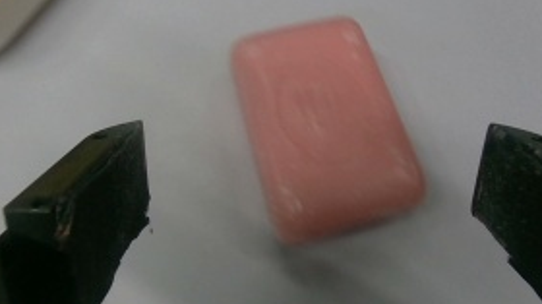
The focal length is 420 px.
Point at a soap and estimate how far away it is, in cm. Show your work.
Location: (324, 124)
Opposite edges: (252, 146), (396, 107)
Size in the image = sqrt((396 - 252)**2 + (146 - 107)**2) = 149 px
Physical size ~ 5.2 cm
Depth = focal length * physical size / size in the image = 420 * 5.2 / 149 = 14.7 cm
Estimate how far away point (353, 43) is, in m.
0.159
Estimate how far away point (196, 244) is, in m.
0.157
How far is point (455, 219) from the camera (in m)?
0.161
